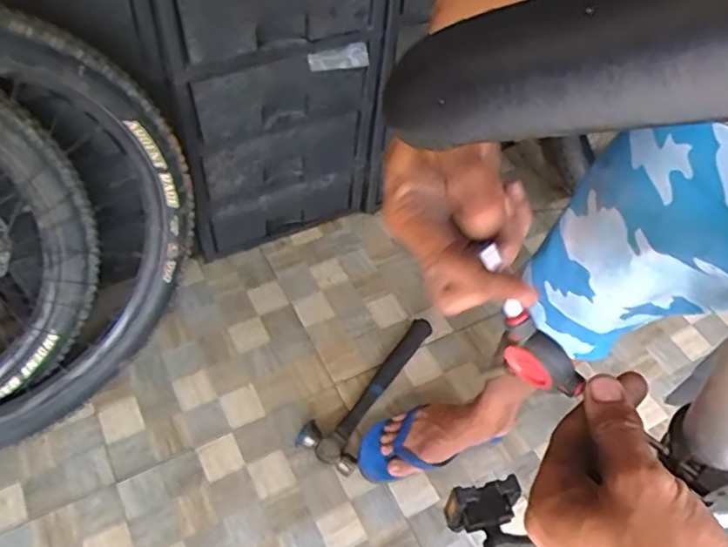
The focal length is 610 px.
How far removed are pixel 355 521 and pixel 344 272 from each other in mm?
507

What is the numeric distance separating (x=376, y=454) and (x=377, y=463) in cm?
1.6

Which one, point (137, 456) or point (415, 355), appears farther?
point (415, 355)

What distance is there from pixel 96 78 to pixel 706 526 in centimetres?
79.5

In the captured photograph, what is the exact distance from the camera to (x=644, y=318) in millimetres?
684

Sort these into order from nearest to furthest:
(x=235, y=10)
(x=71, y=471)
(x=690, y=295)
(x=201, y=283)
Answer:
(x=690, y=295) → (x=235, y=10) → (x=71, y=471) → (x=201, y=283)

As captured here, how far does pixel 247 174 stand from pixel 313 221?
0.246 meters

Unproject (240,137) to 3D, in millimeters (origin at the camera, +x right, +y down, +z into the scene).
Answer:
(-214, -237, 1066)

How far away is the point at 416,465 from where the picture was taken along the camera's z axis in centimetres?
102.1

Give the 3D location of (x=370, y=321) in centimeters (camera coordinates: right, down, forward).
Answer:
(1.3, 9.8, 124.0)

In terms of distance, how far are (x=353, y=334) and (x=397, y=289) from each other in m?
0.153

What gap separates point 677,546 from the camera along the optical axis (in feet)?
0.777

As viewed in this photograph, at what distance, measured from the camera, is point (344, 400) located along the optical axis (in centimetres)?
110.5

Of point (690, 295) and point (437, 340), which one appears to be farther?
point (437, 340)

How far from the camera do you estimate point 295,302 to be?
1231 millimetres

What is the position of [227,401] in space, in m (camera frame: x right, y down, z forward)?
(-0.242, 0.226, 1.087)

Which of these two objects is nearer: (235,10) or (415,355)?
(235,10)

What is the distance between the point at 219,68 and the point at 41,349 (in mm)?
539

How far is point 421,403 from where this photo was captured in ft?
3.686

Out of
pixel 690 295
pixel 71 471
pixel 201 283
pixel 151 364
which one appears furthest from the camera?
pixel 201 283

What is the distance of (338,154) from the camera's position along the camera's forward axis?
1239mm

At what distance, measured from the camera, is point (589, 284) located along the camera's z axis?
2.074 feet

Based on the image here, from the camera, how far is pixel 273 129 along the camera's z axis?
3.582 ft
